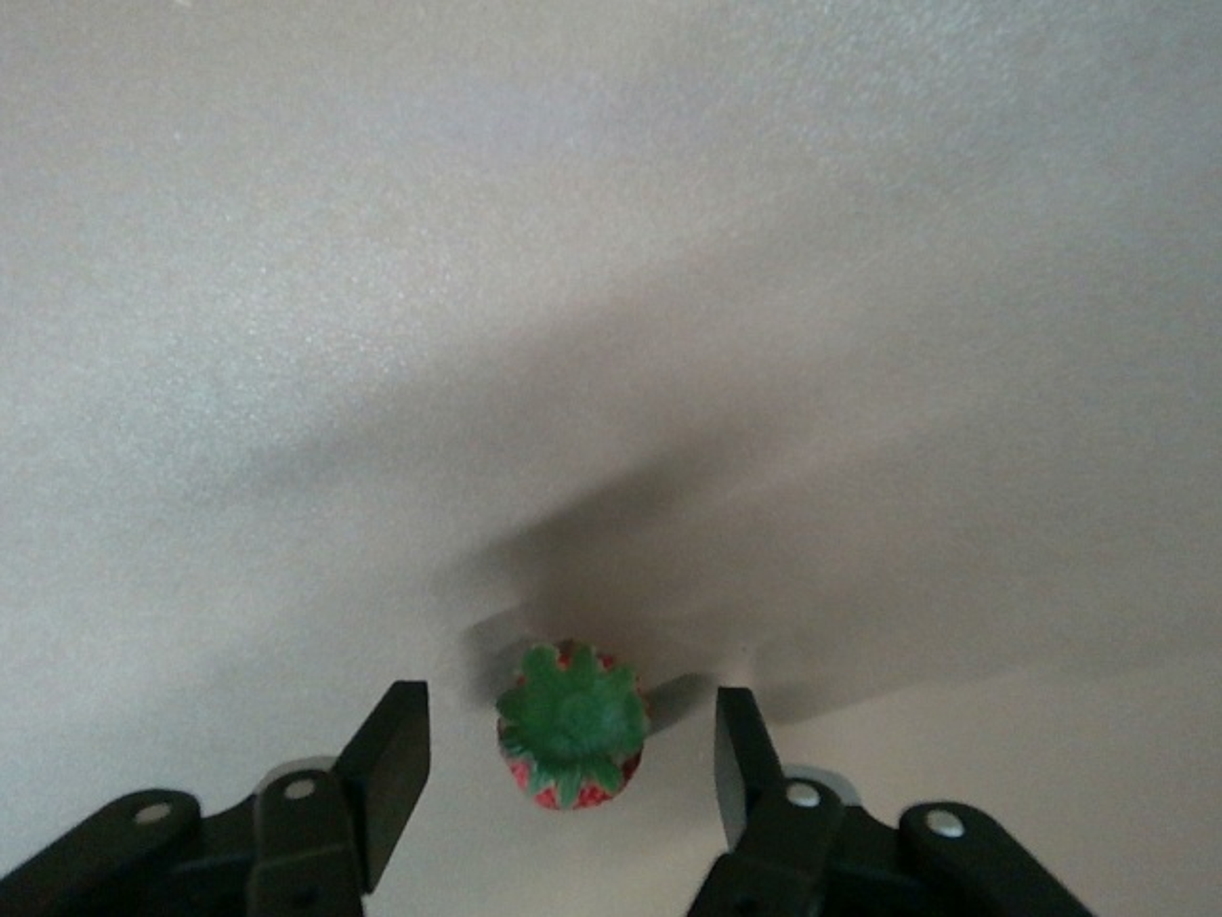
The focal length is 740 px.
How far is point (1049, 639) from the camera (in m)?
0.149
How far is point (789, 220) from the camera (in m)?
0.127
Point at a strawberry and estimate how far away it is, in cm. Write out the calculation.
Pixel: (575, 717)
Edges: (531, 795), (612, 659)
Size in pixels = sqrt((612 - 531)^2 + (795 - 659)^2) = 158 px
True size: about 3.0 cm
Depth = focal length * true size / size in pixels = 740 * 3.0 / 158 = 14.1 cm
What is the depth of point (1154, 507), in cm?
13.8
